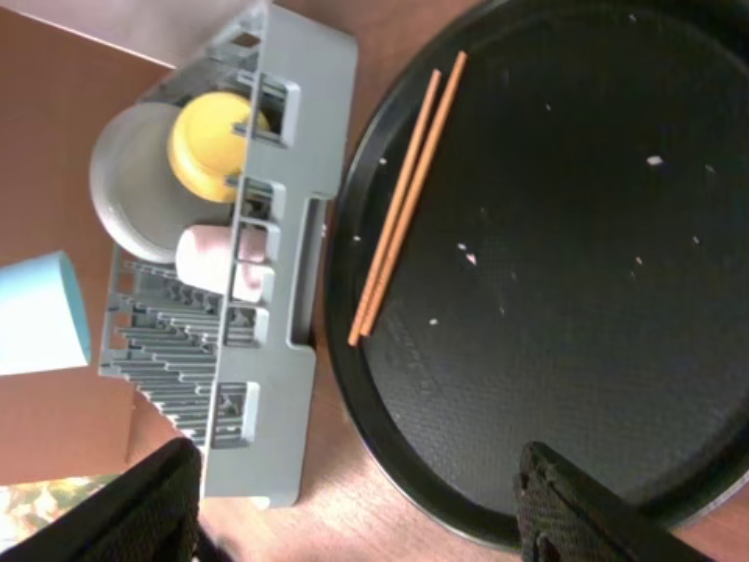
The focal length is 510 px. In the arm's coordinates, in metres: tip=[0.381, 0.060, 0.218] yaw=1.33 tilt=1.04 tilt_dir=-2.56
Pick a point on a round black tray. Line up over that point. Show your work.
Round black tray: at (610, 325)
Spot straight below the gripper: (730, 419)
Offset right in the picture ≈ -0.052 m
Offset up in the picture ≈ 0.048 m
Picture right, in the arm's axes = (cos(yaw), sin(yaw)) = (cos(1.33), sin(1.33)) = (0.238, 0.971)
Picture up, in the arm's axes = (-sin(yaw), cos(yaw)) = (-0.971, 0.238)
Move = offset right * picture right + offset up * picture up = -0.052 * (0.238, 0.971) + 0.048 * (-0.971, 0.238) = (-0.059, -0.039) m
Target = tip + move = (0.381, 0.060) + (-0.059, -0.039) = (0.322, 0.021) m
Distance to move = sqrt((-0.059)^2 + (-0.039)^2) = 0.071 m
Lined up already (within 0.02 m)? 0.071 >= 0.02, so no
